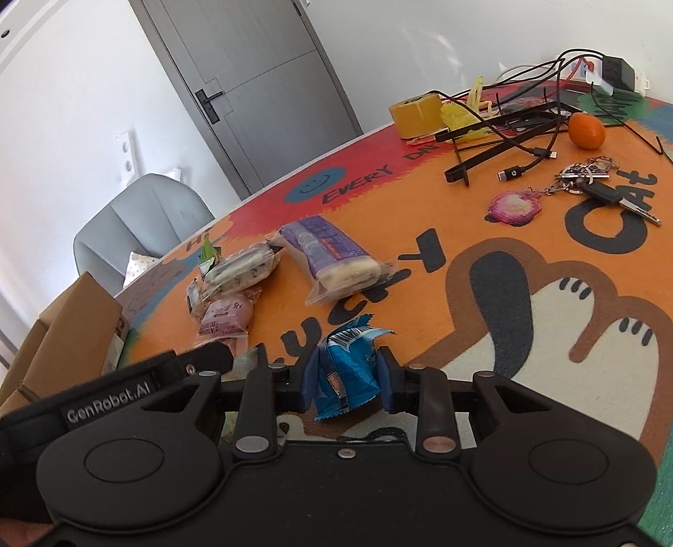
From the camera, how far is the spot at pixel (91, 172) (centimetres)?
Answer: approximately 148.4 centimetres
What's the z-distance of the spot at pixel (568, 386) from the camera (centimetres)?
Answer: approximately 11.0 centimetres
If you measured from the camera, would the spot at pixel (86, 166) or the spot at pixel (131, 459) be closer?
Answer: the spot at pixel (131, 459)
